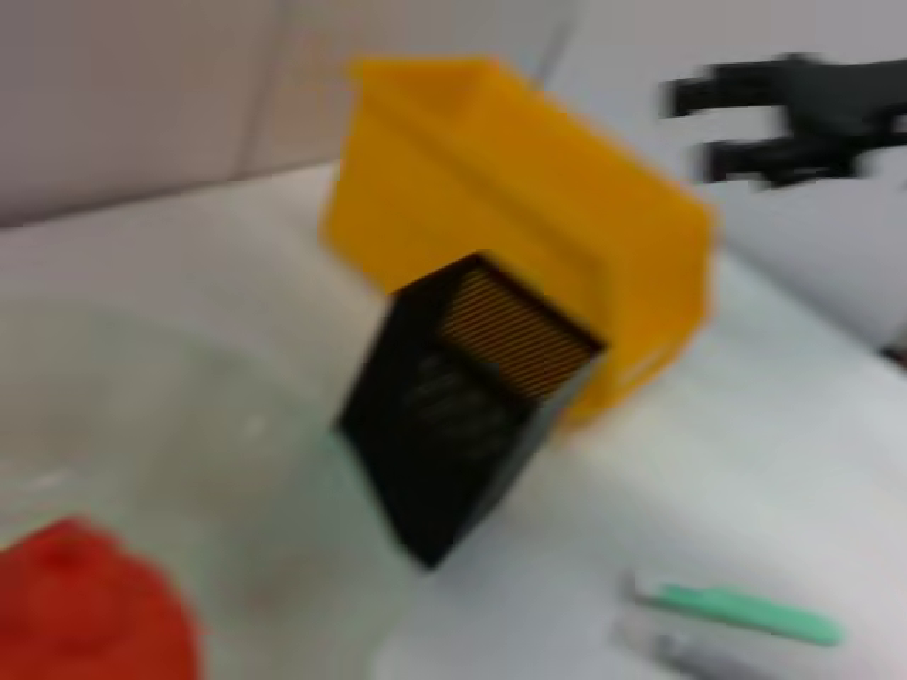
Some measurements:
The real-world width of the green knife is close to 0.7 in.
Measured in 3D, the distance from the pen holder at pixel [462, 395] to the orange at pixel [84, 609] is 5.9 in.
